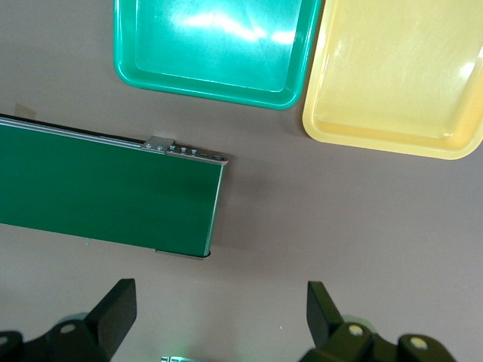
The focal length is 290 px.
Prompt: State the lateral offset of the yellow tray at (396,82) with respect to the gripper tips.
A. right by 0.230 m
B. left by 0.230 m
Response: A

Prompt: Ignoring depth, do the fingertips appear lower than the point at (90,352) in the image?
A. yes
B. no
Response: B

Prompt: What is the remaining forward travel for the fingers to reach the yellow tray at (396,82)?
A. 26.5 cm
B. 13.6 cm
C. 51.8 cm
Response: A

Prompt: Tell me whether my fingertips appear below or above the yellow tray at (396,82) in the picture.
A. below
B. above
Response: A

